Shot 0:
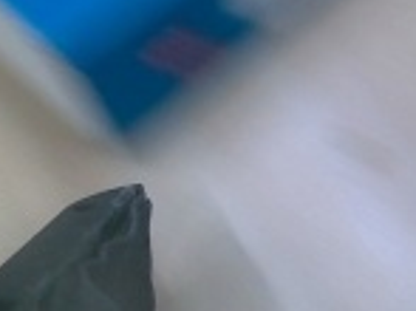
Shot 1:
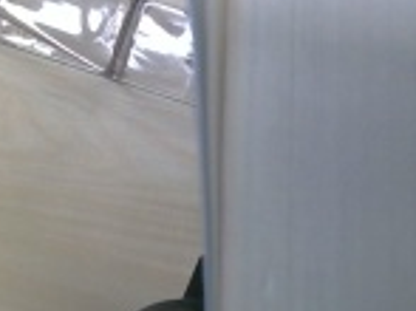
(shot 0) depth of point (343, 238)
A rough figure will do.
Maybe 11 cm.
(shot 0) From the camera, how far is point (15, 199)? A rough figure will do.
Roughly 13 cm from the viewpoint.
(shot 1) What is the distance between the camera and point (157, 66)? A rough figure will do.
About 33 cm from the camera.
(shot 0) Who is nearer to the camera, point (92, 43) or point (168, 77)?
The closer one is point (92, 43).
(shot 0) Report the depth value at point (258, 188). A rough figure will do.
I'd estimate 12 cm.
